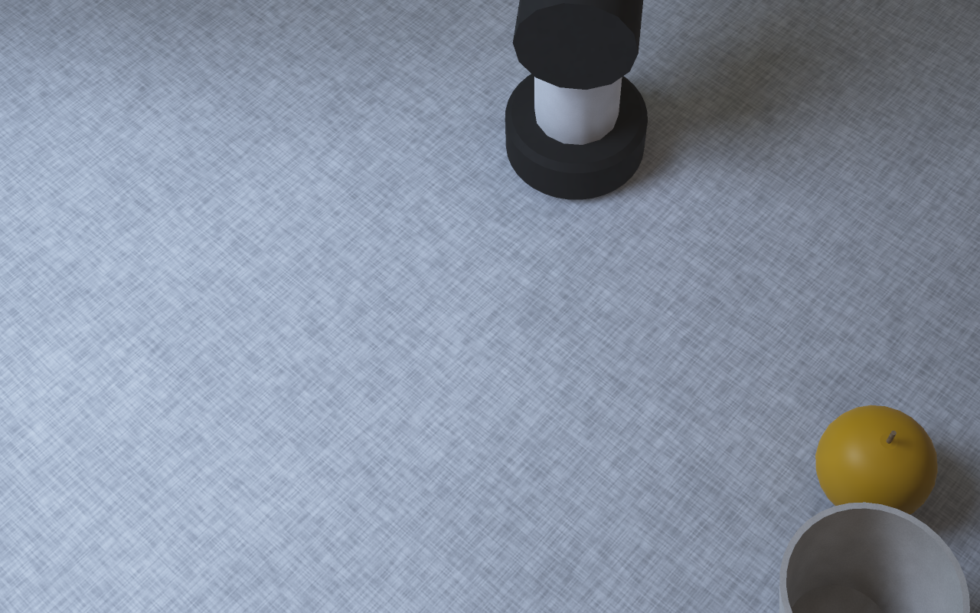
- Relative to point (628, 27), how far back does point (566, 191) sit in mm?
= 116
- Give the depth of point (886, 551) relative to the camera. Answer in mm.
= 604
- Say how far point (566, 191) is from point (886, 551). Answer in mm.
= 284
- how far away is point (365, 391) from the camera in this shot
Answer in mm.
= 709
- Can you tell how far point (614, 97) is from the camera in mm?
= 729
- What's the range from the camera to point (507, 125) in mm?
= 763
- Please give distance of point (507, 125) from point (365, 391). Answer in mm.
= 186
